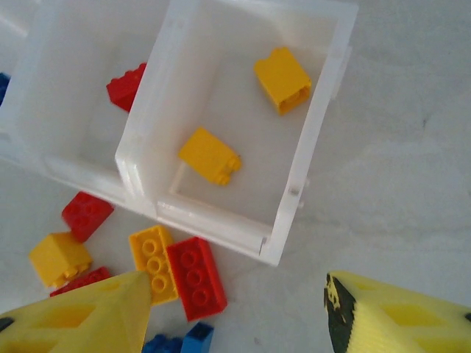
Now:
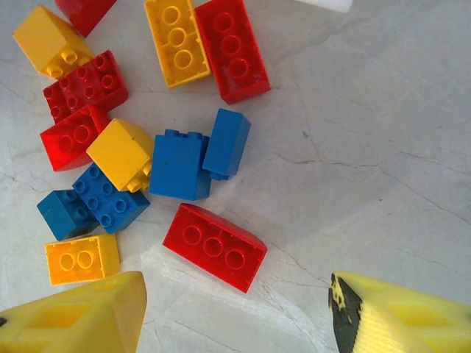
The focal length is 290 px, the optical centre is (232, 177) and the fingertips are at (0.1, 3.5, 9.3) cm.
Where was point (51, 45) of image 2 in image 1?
[57, 266]
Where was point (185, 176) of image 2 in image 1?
out of view
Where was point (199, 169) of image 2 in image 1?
out of view
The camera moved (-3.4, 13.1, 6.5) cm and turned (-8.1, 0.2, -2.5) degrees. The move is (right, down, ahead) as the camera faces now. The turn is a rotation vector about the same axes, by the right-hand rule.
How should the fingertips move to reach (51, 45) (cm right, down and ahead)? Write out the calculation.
Same point in image 1: (57, 266)
Lens distortion: small
Without the rotation = (57, 266) rotated by (8.1, -0.2, 2.5) degrees = (58, 215)
Disparity in y = 215 − 45 = 170 px
Pixels from centre = 215 − 177 = 38 px
Depth = (focal length × move down − pixels from centre × move ahead) / disparity = (290 × 13.1 − 38 × 6.5) / 170 = (3799 − 247) / 170 = 3552 / 170 = 20.9 cm
Right of the camera ≈ -13.2 cm
Down from the camera ≈ -9.7 cm
From the fingertips = (right, down, depth) − fingertips = (-13.2, -9.7, 20.9) − (0.1, 3.5, 9.3) = (-13.3, -13.2, 11.6) cm
If I closed now, would that point be between the fingertips? no
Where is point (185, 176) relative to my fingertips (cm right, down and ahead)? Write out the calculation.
Same point in image 1: out of view, so can't triangulate
Depth by eye ≈ 18.0 cm
Right of the camera = (x − centre x) × depth / focal length = (185 − 232) × 18.0 / 290 = -2.9 cm
Down from the camera = (y − centre y) × depth / focal length = (176 − 177) × 18.0 / 290 = -0.1 cm
From the fingertips = (right, down, depth) − fingertips = (-2.9, -0.1, 18.0) − (0.1, 3.5, 9.3) = (-3.0, -3.6, 8.7) cm
If I closed now, would that point be between the fingertips? no
